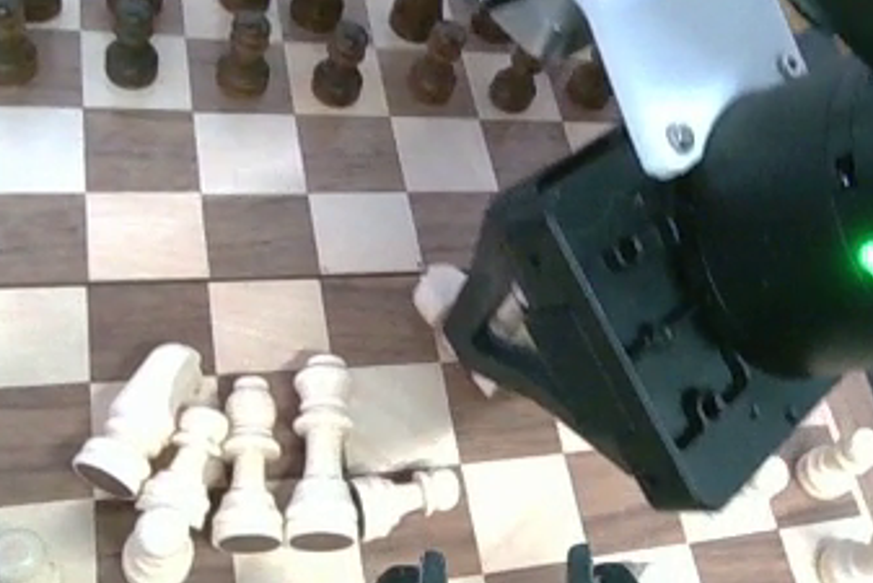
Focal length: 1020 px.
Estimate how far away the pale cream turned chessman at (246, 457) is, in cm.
25.4
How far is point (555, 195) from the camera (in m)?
0.175
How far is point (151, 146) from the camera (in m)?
0.291
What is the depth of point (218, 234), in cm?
28.4
